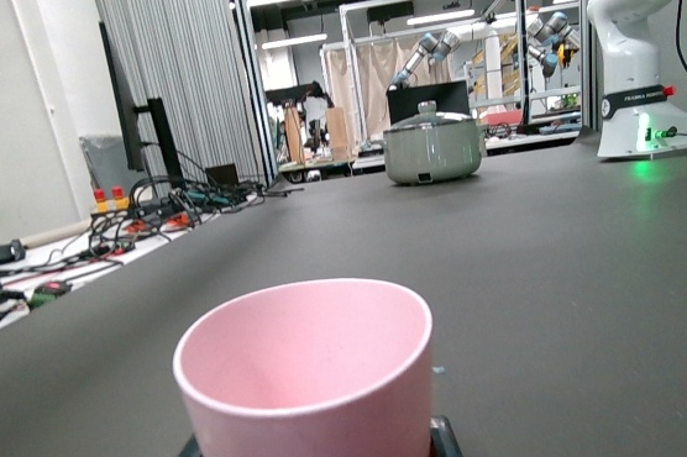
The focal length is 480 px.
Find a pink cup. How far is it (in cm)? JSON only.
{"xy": [302, 378], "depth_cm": 15.4}
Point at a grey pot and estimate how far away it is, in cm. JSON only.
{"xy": [431, 146], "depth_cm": 113.8}
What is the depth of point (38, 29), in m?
2.24
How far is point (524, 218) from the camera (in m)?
0.64
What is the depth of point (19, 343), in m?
0.44
